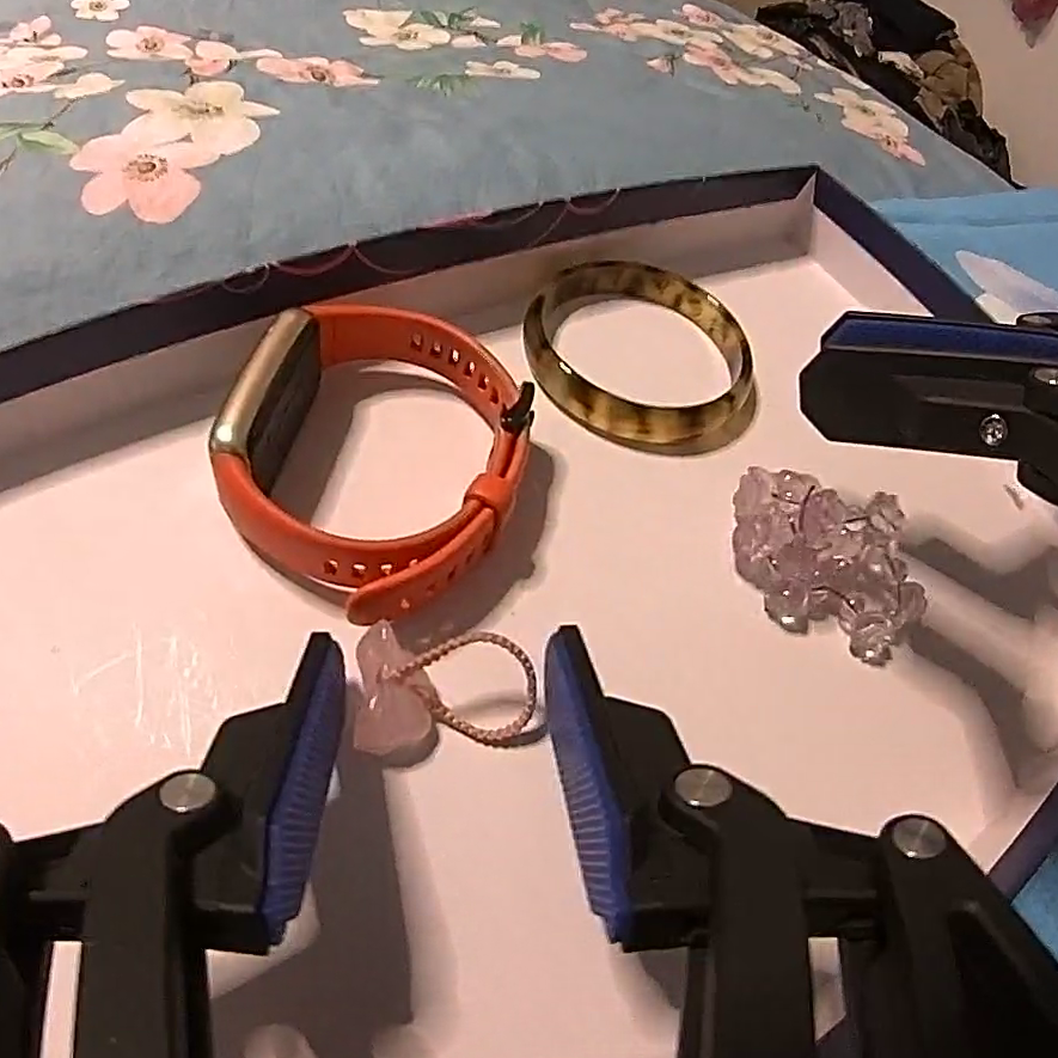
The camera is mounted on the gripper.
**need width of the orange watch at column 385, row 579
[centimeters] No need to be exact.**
It's about 6 cm across.

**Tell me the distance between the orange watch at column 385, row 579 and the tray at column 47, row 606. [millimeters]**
It's about 73 mm.

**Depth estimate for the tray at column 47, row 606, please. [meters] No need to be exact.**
Roughly 0.14 m.

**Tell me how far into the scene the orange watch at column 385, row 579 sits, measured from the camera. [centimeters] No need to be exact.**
Its depth is about 13 cm.

